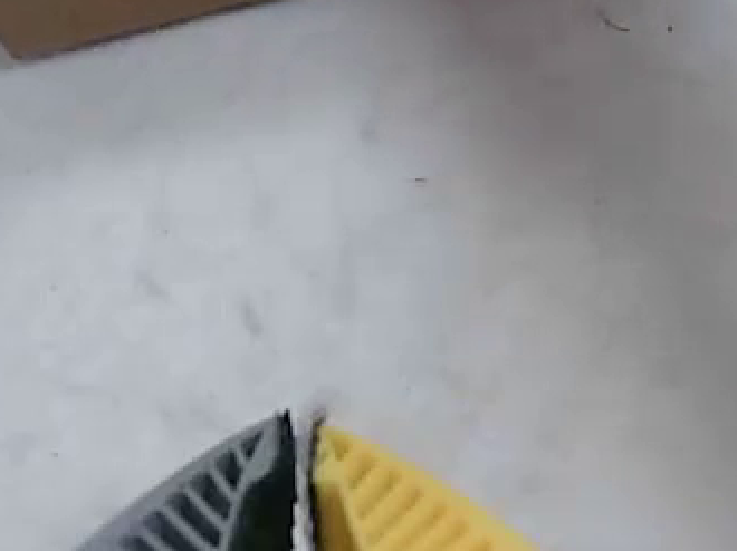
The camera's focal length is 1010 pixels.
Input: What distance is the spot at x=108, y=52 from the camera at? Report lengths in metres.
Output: Approx. 0.278 metres.
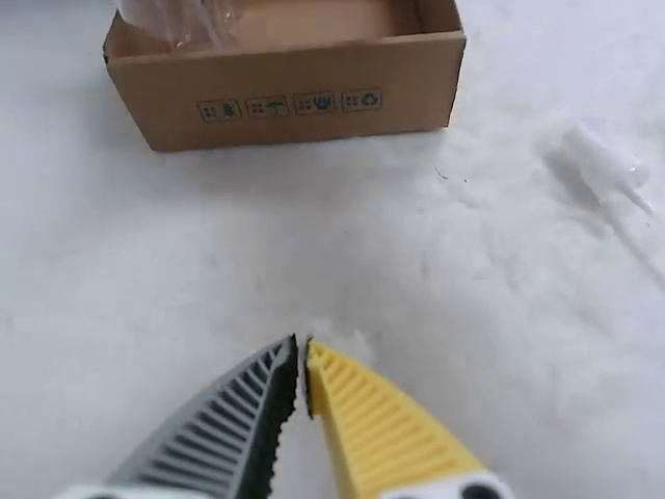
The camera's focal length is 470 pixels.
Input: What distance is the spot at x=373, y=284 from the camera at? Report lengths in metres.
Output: Approx. 0.215 metres.
